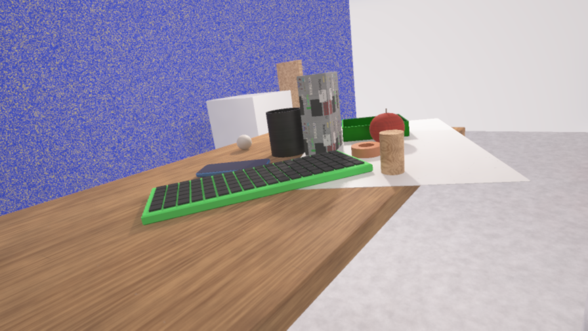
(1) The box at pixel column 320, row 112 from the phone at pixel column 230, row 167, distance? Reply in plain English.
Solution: They're about 218 mm apart.
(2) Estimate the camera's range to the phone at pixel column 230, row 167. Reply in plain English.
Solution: 621 mm.
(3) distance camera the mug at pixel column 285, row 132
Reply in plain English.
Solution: 656 mm from the camera.
